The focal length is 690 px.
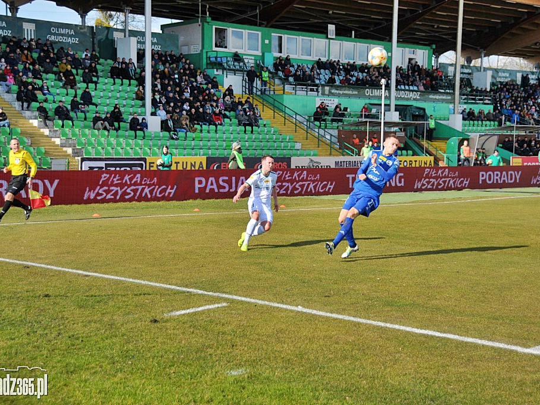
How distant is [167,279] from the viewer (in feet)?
29.4

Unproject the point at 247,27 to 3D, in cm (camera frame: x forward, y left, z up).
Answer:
(4657, 148, 1173)

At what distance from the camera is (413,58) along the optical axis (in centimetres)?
5601

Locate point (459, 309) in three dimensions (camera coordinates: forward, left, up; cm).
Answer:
(747, -203, -114)

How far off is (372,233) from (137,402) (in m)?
10.3

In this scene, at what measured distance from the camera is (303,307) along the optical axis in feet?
24.5

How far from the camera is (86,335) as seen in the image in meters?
6.19

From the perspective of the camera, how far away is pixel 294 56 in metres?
49.4

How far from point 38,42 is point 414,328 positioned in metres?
31.4

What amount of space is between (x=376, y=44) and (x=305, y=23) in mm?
6200

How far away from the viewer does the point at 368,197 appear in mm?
10852

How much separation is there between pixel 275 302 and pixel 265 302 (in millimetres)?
120

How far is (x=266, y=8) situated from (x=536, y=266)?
39.5m

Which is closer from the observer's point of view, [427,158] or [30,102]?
[30,102]

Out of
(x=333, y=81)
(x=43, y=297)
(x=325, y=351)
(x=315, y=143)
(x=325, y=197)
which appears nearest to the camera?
(x=325, y=351)

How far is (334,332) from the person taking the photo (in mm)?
6446

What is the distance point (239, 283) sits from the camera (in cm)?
871

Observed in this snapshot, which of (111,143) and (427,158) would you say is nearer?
(111,143)

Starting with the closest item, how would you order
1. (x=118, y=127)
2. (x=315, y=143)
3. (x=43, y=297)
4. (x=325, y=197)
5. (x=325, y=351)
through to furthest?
(x=325, y=351), (x=43, y=297), (x=325, y=197), (x=118, y=127), (x=315, y=143)

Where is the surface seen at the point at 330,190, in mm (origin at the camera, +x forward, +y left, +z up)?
(26753, -2334, 469)

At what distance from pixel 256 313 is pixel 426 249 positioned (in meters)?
5.83

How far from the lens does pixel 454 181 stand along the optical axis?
31055 millimetres

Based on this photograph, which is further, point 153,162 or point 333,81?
point 333,81
